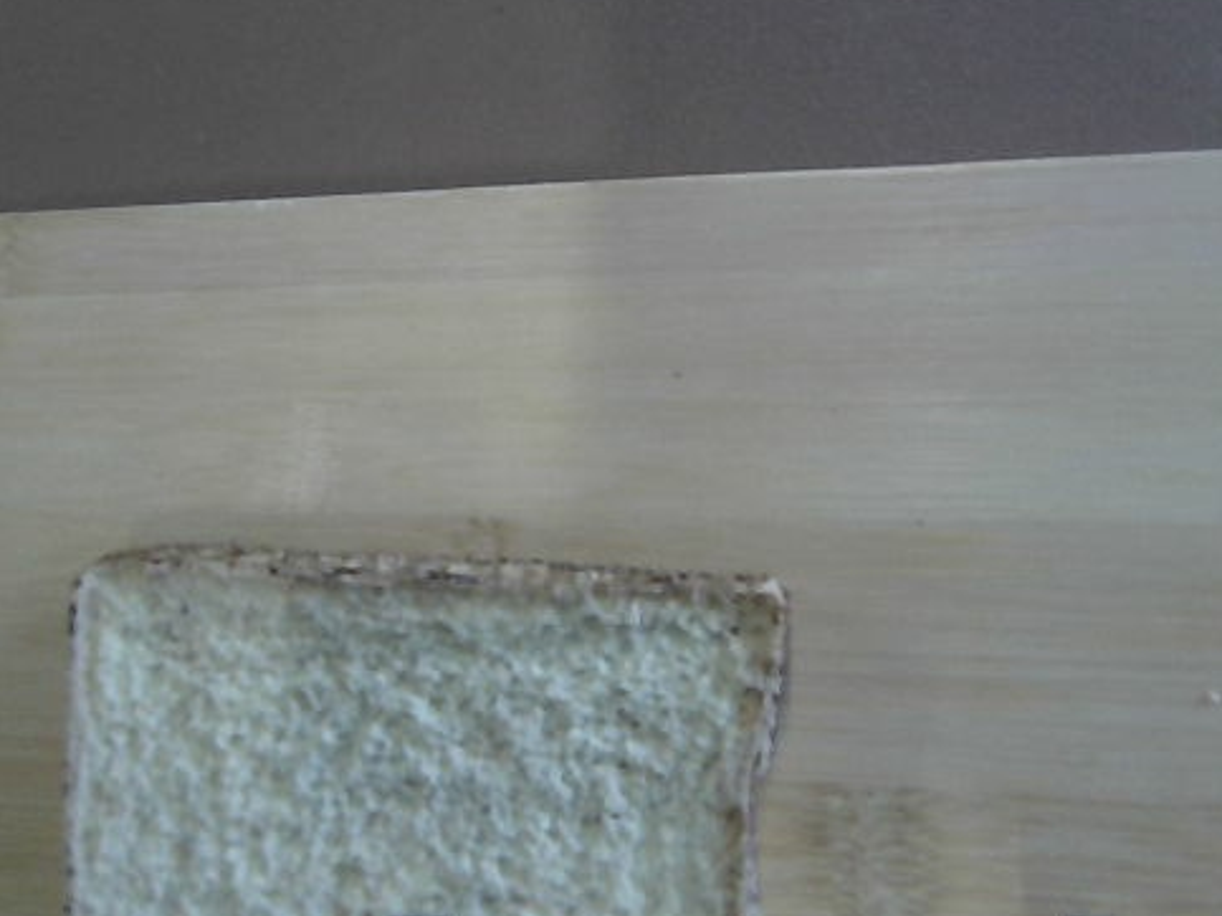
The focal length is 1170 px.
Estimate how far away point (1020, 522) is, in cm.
17.3
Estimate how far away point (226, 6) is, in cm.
22.3
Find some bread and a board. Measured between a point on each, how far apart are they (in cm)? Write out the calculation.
Bread: at (327, 742), depth ≈ 18.3 cm
Board: at (1081, 439), depth ≈ 17.3 cm
Difference across the image ≈ 12.4 cm
Depth difference = 18.3 - 17.3 = 1.0 cm
Distance = sqrt(difference across the image^2 + depth difference^2) = sqrt(12.4^2 + 1.0^2) = 12.4 cm
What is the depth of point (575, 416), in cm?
18.9
